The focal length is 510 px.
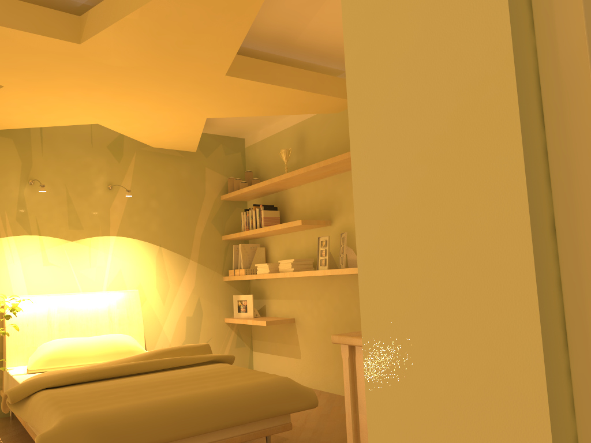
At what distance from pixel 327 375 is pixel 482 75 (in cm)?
370

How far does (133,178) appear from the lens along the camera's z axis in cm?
460

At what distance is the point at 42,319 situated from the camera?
3910 millimetres

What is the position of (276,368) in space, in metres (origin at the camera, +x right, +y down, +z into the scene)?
(-0.18, 1.37, 4.74)

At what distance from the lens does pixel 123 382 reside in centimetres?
268

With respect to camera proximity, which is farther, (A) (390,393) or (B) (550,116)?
(A) (390,393)

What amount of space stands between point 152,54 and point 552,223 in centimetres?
250

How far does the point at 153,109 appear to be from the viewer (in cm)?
360

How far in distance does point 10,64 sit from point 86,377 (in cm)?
174

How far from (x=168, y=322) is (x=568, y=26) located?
172 inches

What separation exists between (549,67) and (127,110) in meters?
3.31

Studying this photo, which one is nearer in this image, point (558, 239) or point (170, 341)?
point (558, 239)

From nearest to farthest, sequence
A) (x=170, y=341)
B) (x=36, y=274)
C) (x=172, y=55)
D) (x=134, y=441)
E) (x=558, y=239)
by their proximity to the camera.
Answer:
(x=558, y=239) < (x=134, y=441) < (x=172, y=55) < (x=36, y=274) < (x=170, y=341)

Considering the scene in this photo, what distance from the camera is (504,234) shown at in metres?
0.71

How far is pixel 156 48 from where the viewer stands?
2.68 meters

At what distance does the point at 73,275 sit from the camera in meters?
4.21

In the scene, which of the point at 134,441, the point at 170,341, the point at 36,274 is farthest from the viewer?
the point at 170,341

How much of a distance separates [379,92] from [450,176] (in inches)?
8.9

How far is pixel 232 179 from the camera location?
5040mm

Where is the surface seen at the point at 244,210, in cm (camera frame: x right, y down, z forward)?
(-48, -10, 487)

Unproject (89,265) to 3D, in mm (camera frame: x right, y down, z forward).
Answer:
(-1726, 370, 4292)

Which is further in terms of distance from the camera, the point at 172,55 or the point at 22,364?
the point at 22,364

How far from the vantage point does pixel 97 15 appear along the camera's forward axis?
8.22ft
